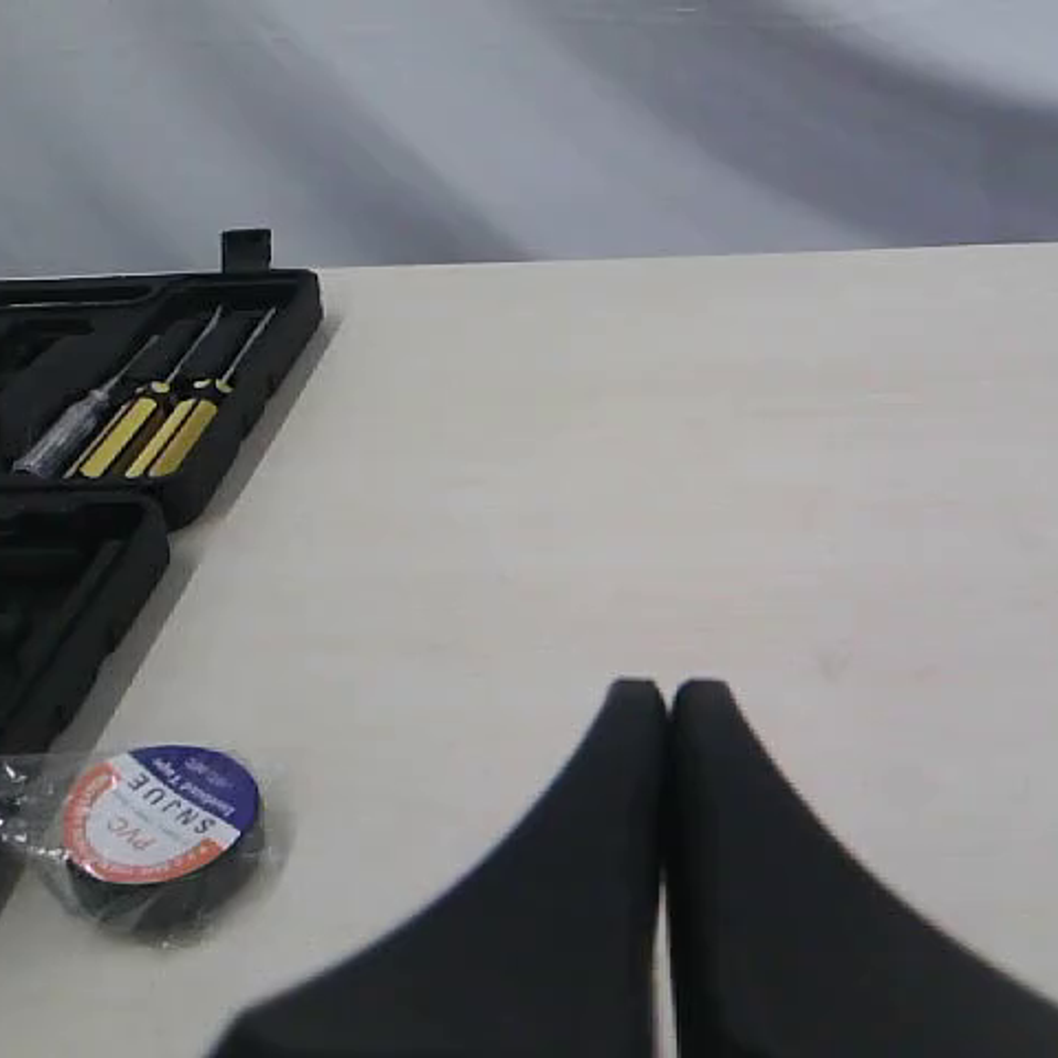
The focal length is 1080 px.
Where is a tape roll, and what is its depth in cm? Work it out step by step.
Position in the image: (164, 832)
Edge pixels: (162, 746), (162, 931)
Span in the image = 931 − 746 = 185 px
Physical span ≈ 5.5 cm
Distance = focal length × physical span ÷ span in the image = 1080 × 5.5 ÷ 185 = 32.1 cm
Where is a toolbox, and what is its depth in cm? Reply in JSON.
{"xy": [100, 402], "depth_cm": 49.9}
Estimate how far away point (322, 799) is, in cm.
33.9
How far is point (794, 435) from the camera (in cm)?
49.9
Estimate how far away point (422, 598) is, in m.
0.416
